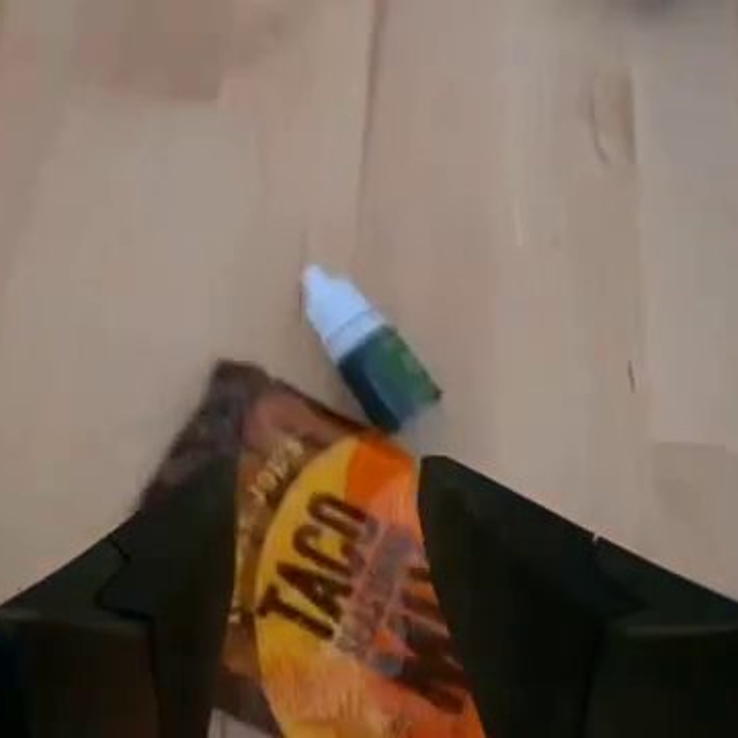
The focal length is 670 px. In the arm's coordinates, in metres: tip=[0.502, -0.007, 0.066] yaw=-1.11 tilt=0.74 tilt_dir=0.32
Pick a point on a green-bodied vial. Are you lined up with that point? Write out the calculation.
Green-bodied vial: at (367, 353)
Going straight down, the gripper lands at: (284, 540)
Gap right in the image: about 0.020 m
Gap up in the image: about 0.044 m
Image right, in the arm's axes = (cos(yaw), sin(yaw)) = (cos(-1.11), sin(-1.11)) = (0.445, -0.896)
Image up, in the arm's axes = (-sin(yaw), cos(yaw)) = (0.896, 0.445)
Move = gap right * image right + gap up * image up = 0.020 * (0.445, -0.896) + 0.044 * (0.896, 0.445) = (0.048, 0.002) m
Target = tip + move = (0.502, -0.007) + (0.048, 0.002) = (0.550, -0.005) m
Distance to move = sqrt(0.048^2 + 0.002^2) = 0.048 m
Lined up (within 0.02 m)? 0.048 >= 0.02, so no
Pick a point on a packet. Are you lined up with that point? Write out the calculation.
Packet: at (326, 595)
Going straight down, the gripper lands at: (284, 540)
Gap right in the image: about 0.010 m
Gap up in the image: about -0.013 m
Image right, in the arm's axes = (cos(yaw), sin(yaw)) = (cos(-1.11), sin(-1.11)) = (0.445, -0.896)
Image up, in the arm's axes = (-sin(yaw), cos(yaw)) = (0.896, 0.445)
Move = gap right * image right + gap up * image up = 0.010 * (0.445, -0.896) + (-0.013) * (0.896, 0.445) = (-0.007, -0.015) m
Target = tip + move = (0.502, -0.007) + (-0.007, -0.015) = (0.495, -0.022) m
Distance to move = sqrt((-0.007)^2 + (-0.015)^2) = 0.017 m
Lined up (within 0.02 m)? 0.017 < 0.02, so yes
